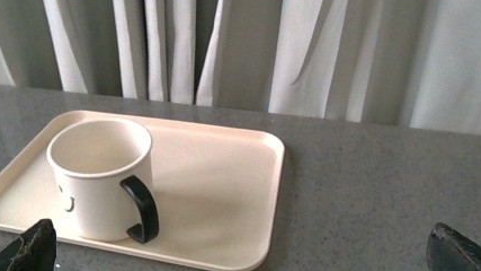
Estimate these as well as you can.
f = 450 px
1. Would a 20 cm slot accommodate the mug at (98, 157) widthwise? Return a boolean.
True
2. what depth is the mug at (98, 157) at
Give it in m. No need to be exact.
0.47 m
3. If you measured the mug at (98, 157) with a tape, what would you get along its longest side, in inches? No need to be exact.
5 in
